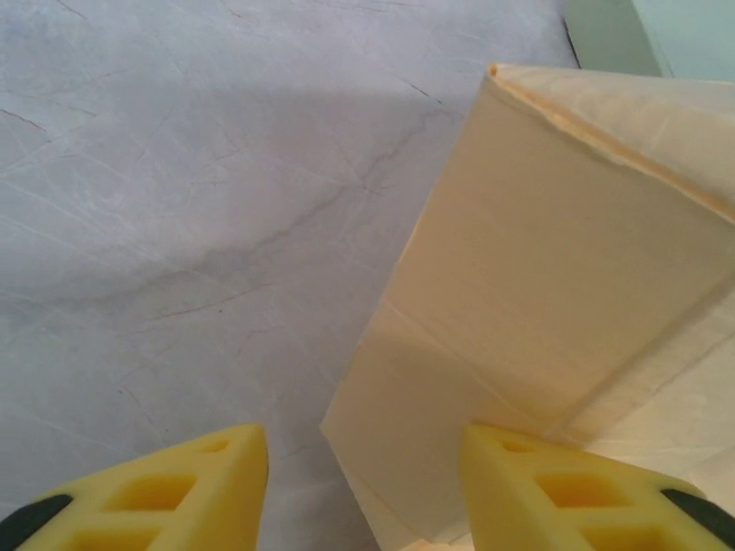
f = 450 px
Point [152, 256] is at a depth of 15 centimetres.
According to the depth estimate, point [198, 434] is 14 centimetres from the camera.
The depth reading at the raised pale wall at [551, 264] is 7 centimetres.
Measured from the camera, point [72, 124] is 16 centimetres away.
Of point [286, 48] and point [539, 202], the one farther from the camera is point [286, 48].
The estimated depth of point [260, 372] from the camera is 15 centimetres.
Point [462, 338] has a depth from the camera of 8 centimetres.
